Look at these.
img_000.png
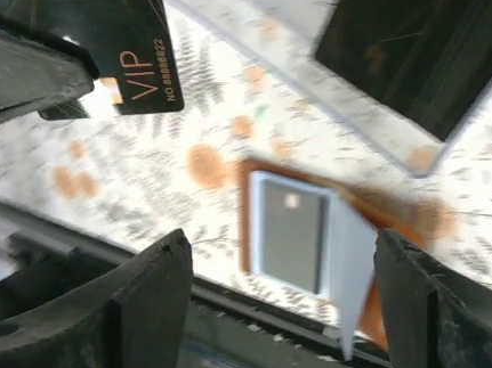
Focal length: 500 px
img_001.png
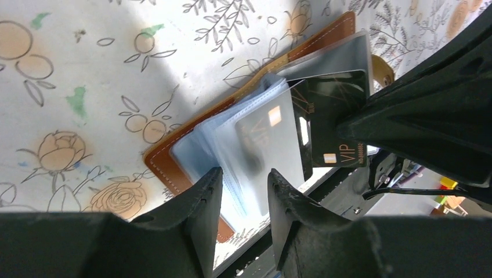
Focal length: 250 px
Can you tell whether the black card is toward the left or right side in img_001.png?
right
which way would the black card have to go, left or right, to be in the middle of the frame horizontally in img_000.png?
left
